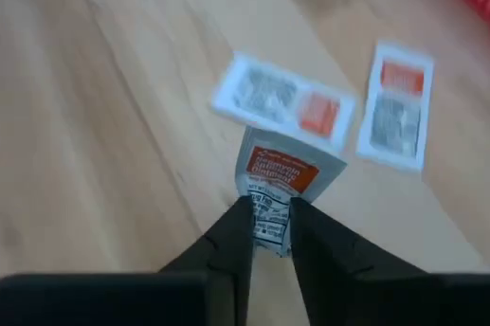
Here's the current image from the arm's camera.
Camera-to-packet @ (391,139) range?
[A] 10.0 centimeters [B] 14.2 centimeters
B
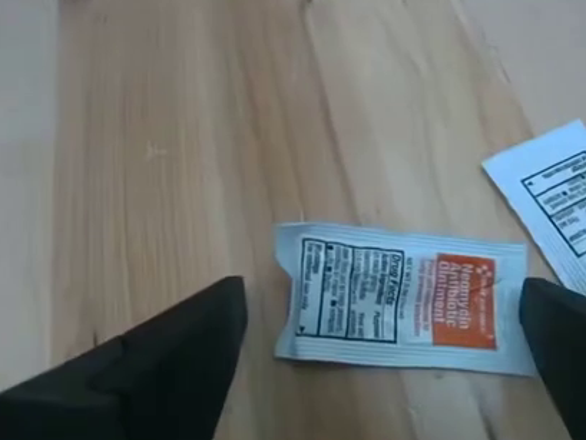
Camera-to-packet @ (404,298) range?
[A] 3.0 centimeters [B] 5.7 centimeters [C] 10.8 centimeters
C
